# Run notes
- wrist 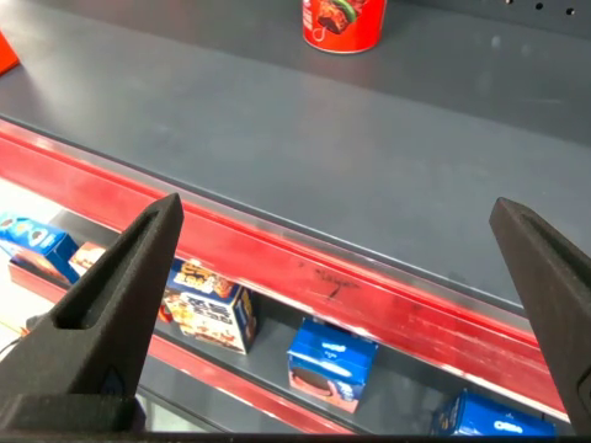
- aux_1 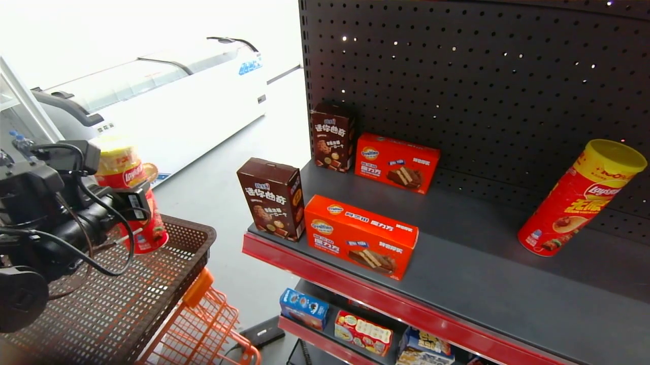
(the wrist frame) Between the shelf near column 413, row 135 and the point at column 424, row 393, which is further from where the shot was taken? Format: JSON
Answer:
{"result": "point at column 424, row 393"}
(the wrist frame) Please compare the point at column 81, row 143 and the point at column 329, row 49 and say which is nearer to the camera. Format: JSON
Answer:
{"result": "point at column 81, row 143"}
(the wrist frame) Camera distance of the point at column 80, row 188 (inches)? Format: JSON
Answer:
{"result_in": 10.3}
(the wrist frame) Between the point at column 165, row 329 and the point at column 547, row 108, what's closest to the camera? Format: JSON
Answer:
{"result": "point at column 547, row 108"}
